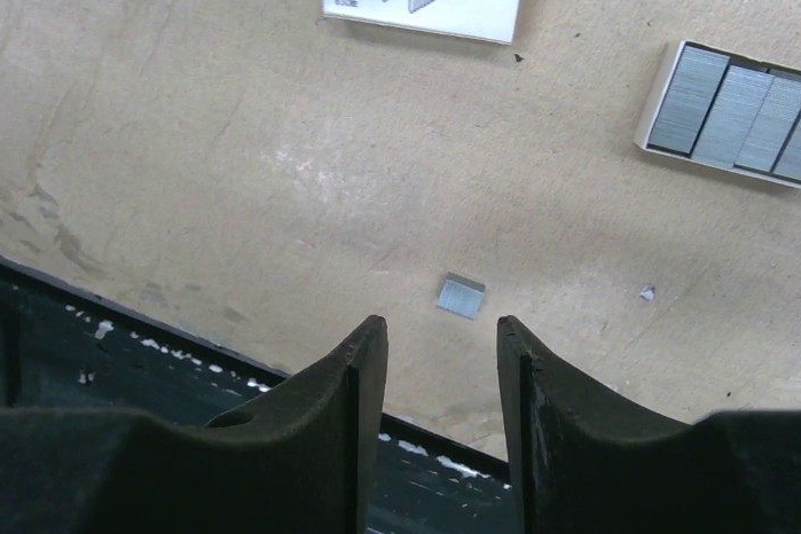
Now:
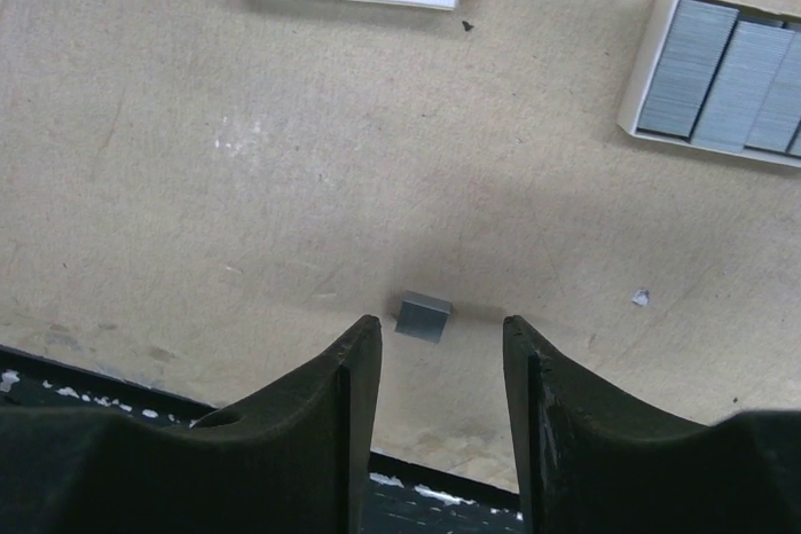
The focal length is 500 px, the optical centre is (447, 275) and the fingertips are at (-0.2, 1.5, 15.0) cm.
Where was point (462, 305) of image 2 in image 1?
[495, 288]
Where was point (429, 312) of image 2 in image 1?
[466, 292]
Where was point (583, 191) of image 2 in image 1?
[603, 197]
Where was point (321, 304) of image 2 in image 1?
[376, 279]
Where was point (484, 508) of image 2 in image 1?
[498, 483]
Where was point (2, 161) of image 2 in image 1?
[138, 142]
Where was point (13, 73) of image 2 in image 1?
[161, 74]
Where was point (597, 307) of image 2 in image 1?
[610, 298]
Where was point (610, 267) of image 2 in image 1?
[622, 263]
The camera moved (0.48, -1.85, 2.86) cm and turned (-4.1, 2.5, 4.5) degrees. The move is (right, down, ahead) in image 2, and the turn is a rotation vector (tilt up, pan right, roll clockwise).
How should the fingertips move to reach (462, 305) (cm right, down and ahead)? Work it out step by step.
Same point in image 1: (495, 288)
Lens distortion: small
With the camera's turn undone = (495, 288) rotated by (4.1, -2.5, -4.5) degrees = (473, 249)
Shift in y = 249 - 305 = -56 px
Pixels from centre = 249 - 275 = -26 px
Depth = (focal length · move down - pixels from centre · move ahead) / shift = (500 · (-1.85) - (-26) · 2.86) / (-56) = (-925 - (-74.36)) / (-56) = -850.64 / (-56) = 15.2 cm
Right of the camera = (x - centre x) · depth / focal length = (462 - 447) · 15.2 / 500 = 0.5 cm
Down from the camera = (y - centre y) · depth / focal length = (305 - 275) · 15.2 / 500 = 0.9 cm
Offset = (right, down, depth) - fingertips = (0.5, 0.9, 15.2) - (-0.2, 1.5, 15.0) = (0.7, -0.6, 0.2) cm
Between the fingers? maybe
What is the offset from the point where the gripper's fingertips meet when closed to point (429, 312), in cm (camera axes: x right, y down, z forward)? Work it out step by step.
Same point in image 1: (466, 292)
Lens distortion: small
With the camera's turn undone = (466, 292) rotated by (4.1, -2.5, -4.5) degrees = (444, 256)
Shift in y = 256 - 312 = -56 px
Pixels from centre = 256 - 275 = -19 px
Depth = (focal length · move down - pixels from centre · move ahead) / shift = (500 · (-1.85) - (-19) · 2.86) / (-56) = (-925 - (-54.34)) / (-56) = -870.66 / (-56) = 15.5 cm
Right of the camera = (x - centre x) · depth / focal length = (429 - 447) · 15.5 / 500 = -0.6 cm
Down from the camera = (y - centre y) · depth / focal length = (312 - 275) · 15.5 / 500 = 1.1 cm
Offset = (right, down, depth) - fingertips = (-0.6, 1.1, 15.5) - (-0.2, 1.5, 15.0) = (-0.4, -0.4, 0.5) cm
Between the fingers? maybe
